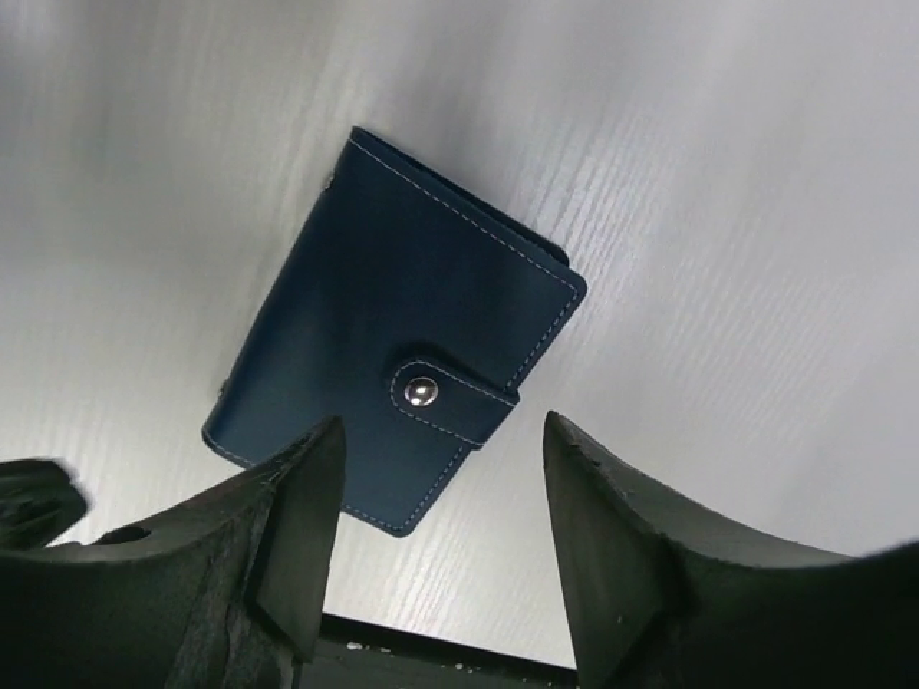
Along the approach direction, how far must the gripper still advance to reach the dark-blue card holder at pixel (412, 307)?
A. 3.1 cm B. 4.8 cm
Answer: A. 3.1 cm
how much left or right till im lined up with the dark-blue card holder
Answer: 0.9 cm left
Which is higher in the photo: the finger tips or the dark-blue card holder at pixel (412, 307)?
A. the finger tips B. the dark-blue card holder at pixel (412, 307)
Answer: B. the dark-blue card holder at pixel (412, 307)
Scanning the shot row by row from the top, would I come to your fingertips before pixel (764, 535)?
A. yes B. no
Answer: A. yes
